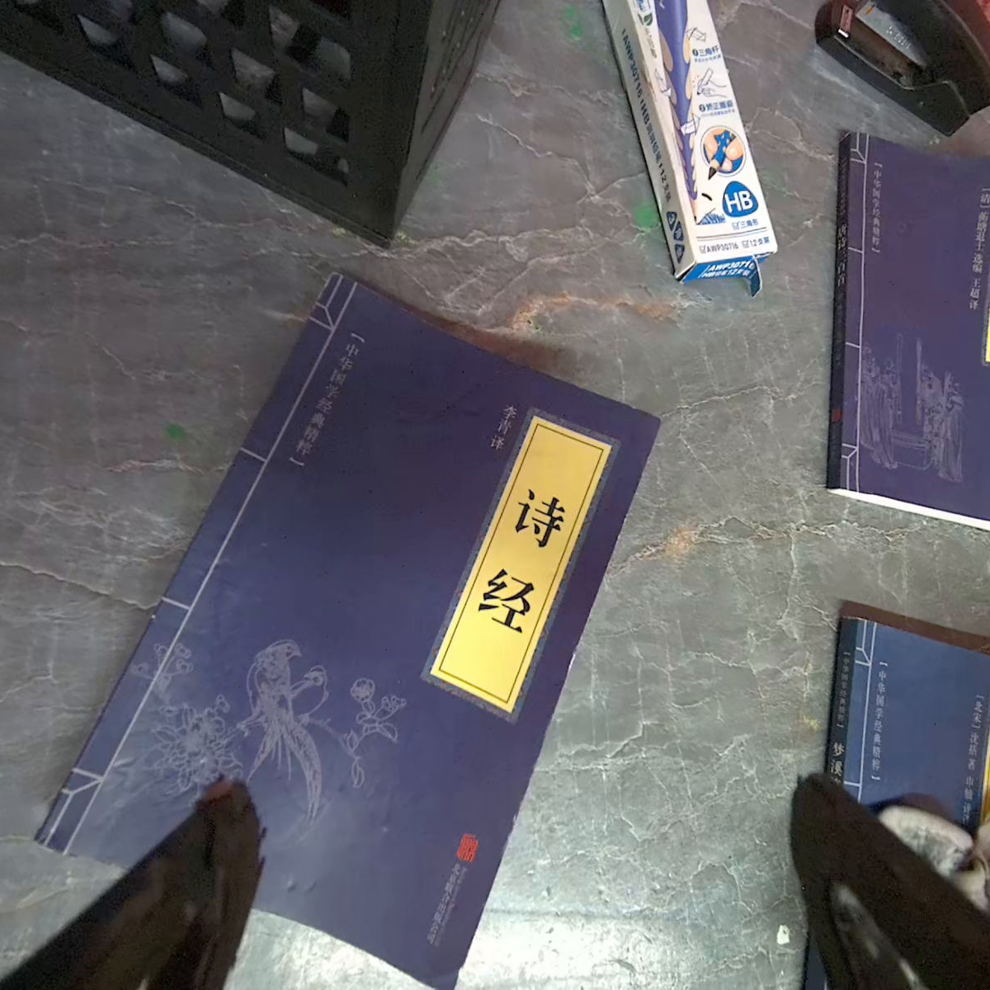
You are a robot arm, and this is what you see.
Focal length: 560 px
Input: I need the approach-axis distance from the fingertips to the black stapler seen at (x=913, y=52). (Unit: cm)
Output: Roughly 31.5 centimeters.
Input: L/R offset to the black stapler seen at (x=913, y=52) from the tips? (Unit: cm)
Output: Best guess: 21.5 centimeters right.
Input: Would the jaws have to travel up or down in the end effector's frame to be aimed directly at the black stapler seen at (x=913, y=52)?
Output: It's up.
